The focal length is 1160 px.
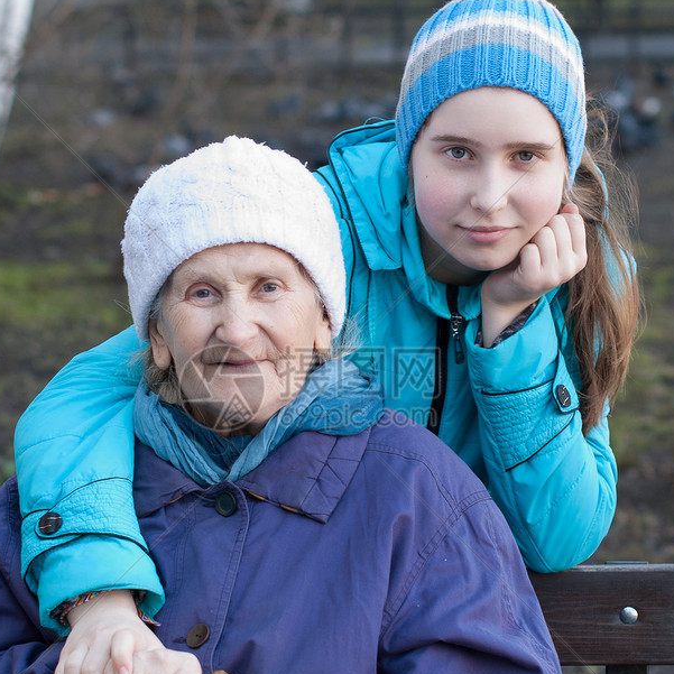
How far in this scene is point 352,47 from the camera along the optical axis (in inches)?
666

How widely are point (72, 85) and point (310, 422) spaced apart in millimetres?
11697

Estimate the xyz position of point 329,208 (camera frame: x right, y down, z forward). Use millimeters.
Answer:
(-14, -232, 2095)

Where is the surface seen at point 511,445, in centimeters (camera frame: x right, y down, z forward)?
(31, 20, 208)

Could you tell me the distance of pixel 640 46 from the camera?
1848cm

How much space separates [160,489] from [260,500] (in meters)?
0.18

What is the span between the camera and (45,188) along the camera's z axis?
11601 millimetres

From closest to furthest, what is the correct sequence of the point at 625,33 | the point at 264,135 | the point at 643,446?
the point at 643,446, the point at 264,135, the point at 625,33

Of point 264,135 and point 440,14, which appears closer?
point 440,14

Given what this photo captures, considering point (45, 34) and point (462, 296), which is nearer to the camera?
point (462, 296)

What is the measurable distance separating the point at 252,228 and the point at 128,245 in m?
0.27

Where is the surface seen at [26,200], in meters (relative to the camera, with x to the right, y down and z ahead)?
(-2.96, -1.30, 11.04)

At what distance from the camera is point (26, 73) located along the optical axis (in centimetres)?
1071

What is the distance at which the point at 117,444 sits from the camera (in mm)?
2013

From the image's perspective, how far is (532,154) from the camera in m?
2.09

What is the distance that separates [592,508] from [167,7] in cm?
1131

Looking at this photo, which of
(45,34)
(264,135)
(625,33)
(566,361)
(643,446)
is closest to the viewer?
(566,361)

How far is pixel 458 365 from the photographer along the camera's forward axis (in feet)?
7.44

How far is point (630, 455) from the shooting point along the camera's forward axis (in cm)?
550

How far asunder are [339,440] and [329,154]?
0.70 metres

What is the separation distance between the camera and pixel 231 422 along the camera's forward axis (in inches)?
79.7

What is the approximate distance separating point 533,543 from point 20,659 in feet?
3.12

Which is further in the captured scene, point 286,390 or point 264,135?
point 264,135
